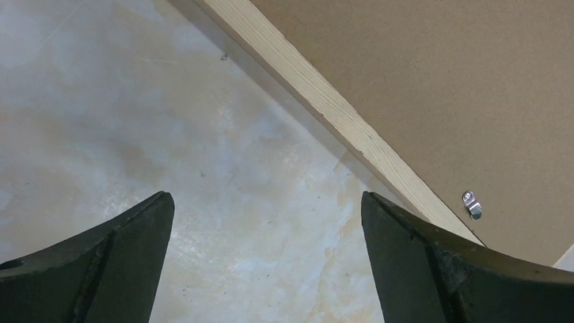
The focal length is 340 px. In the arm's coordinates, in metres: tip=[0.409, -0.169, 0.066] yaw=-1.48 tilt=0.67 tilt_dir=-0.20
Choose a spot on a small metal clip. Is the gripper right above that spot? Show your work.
Small metal clip: at (473, 206)
Spot straight below the gripper: (247, 169)
Offset right in the picture ≈ 0.147 m
Offset up in the picture ≈ -0.030 m
Picture right, in the arm's axes = (cos(yaw), sin(yaw)) = (cos(-1.48), sin(-1.48)) = (0.091, -0.996)
Picture up, in the arm's axes = (-sin(yaw), cos(yaw)) = (0.996, 0.091)
Move = offset right × picture right + offset up × picture up = 0.147 × (0.091, -0.996) + (-0.030) × (0.996, 0.091) = (-0.017, -0.149) m
Target = tip + move = (0.409, -0.169) + (-0.017, -0.149) = (0.392, -0.318) m
Length of the move = √((-0.017)² + (-0.149)²) = 0.150 m
Lined up (within 0.02 m)? 0.150 ≥ 0.02, so no
